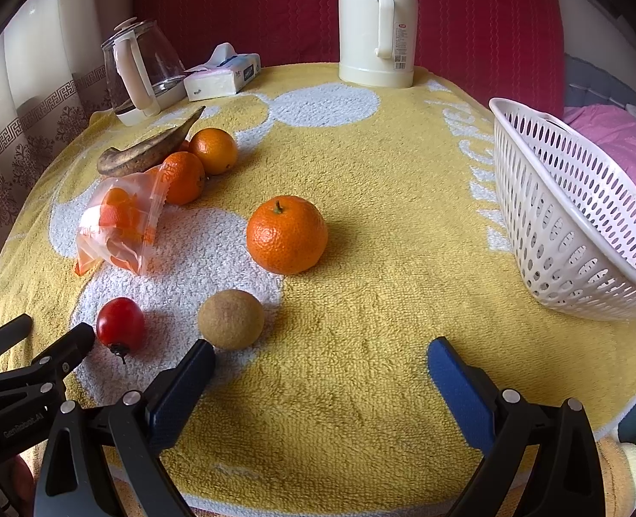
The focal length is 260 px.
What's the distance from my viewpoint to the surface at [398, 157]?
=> 20.0 cm
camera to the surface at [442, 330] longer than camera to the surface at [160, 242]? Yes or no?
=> No
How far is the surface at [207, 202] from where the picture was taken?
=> 17.7 cm
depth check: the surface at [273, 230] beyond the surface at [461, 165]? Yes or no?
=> No
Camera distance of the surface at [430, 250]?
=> 14.2 cm
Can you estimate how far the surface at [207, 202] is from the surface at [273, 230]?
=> 9.1 cm
